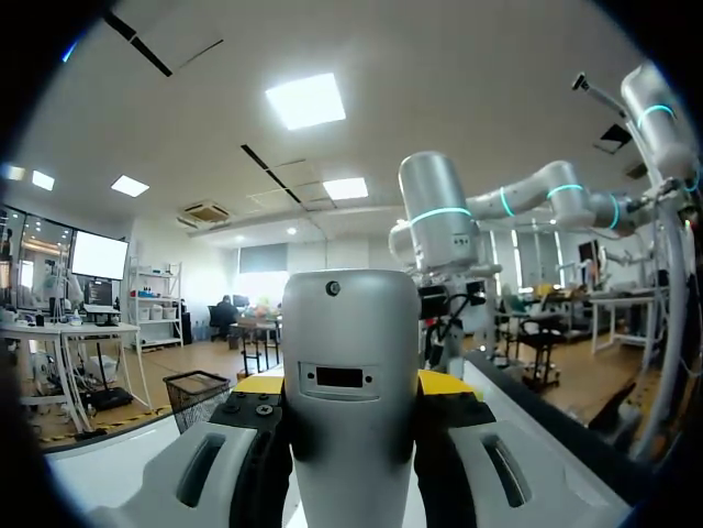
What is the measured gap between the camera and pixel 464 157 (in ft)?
8.178

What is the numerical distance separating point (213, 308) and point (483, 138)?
5.945 metres

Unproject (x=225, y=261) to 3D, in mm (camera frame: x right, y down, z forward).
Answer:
(-3408, -275, 5377)

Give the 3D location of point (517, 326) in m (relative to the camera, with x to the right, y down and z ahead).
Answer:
(1.868, 0.630, 2.178)

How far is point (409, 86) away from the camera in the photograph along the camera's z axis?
147.3 centimetres

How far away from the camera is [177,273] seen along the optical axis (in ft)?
12.882

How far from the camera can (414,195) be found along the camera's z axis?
1.057 ft

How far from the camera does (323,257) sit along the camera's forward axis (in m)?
5.192

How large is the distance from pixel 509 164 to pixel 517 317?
2072 mm

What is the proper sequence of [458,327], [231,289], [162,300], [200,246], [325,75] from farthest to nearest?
[231,289], [200,246], [162,300], [325,75], [458,327]

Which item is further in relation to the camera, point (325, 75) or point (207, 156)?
point (207, 156)

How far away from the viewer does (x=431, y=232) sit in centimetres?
30.4

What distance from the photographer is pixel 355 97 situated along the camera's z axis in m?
1.625

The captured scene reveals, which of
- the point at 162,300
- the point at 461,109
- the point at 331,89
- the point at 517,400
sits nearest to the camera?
the point at 517,400

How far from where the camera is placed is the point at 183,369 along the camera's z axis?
235.2 centimetres

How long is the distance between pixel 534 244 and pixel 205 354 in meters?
6.617

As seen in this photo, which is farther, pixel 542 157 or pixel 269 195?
pixel 269 195

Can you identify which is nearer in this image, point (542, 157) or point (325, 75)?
point (325, 75)

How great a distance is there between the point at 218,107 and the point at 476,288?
2371 mm

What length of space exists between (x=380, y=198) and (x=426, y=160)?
3675 millimetres

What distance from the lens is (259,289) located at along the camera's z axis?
16.860 ft

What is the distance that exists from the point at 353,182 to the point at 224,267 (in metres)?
4.140

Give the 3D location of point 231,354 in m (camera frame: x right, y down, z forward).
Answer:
(-2.215, 1.463, 3.498)
